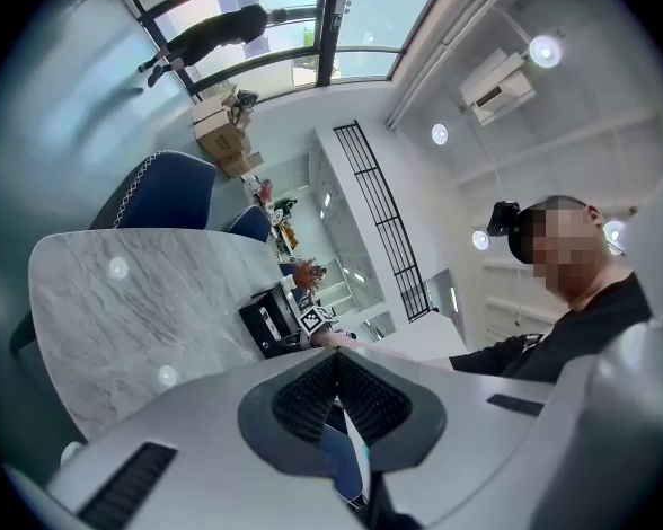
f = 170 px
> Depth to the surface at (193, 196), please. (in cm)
It's about 34.6 cm away.
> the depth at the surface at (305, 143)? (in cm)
The camera is 421.2 cm from the surface at (305, 143).
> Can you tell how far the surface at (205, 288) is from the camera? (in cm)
32.5 cm, roughly.
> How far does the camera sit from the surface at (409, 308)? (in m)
4.683 m.
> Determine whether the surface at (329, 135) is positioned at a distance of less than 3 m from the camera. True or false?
false
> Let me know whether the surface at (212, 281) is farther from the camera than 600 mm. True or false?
false
